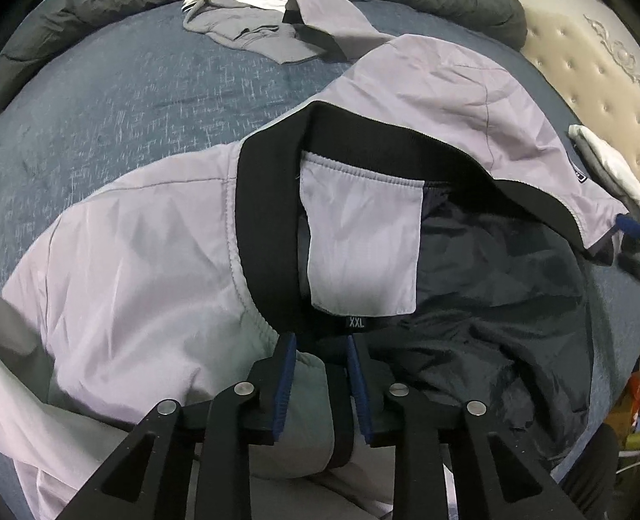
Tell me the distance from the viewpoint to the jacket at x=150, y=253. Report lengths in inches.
4.3
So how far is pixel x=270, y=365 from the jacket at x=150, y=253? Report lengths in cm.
8.2
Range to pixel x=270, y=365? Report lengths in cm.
8.9
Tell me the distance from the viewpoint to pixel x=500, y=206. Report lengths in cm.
16.2
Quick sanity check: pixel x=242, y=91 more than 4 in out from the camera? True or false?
true
